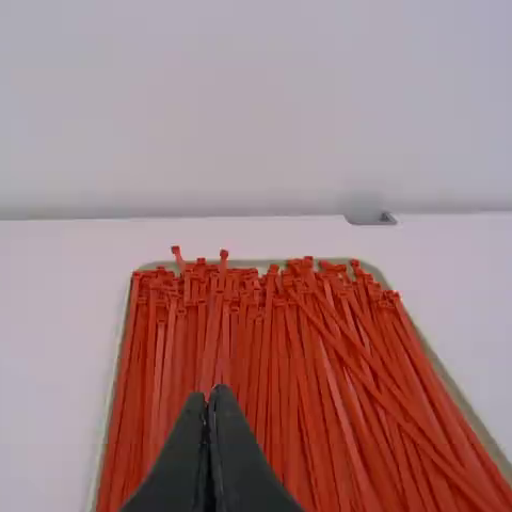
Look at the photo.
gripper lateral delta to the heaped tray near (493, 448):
Right 0.19 meters.
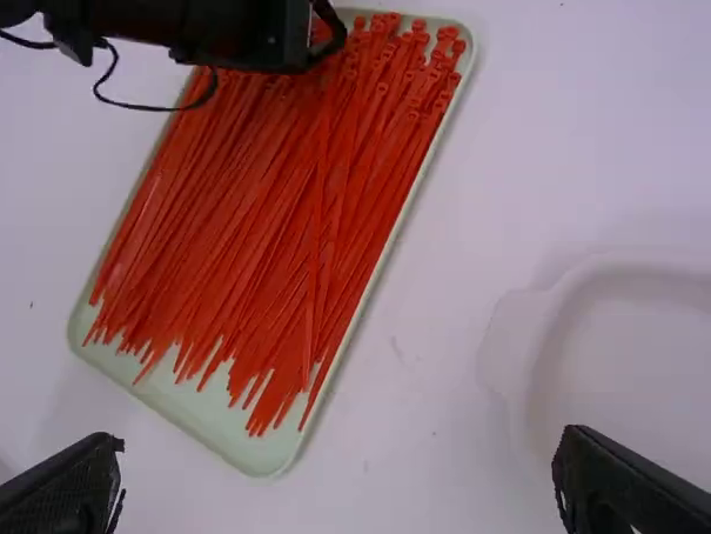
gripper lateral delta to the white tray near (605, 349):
Right 0.16 meters.
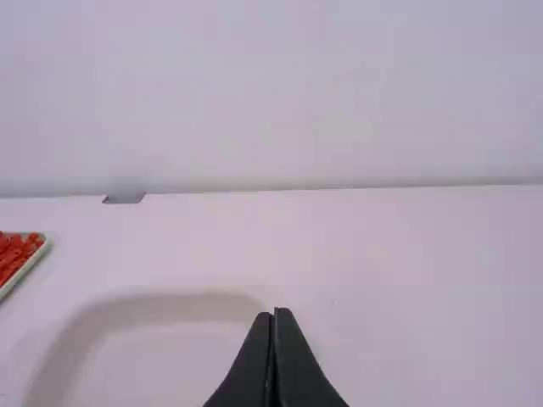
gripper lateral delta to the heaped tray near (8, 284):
Left 0.30 meters.
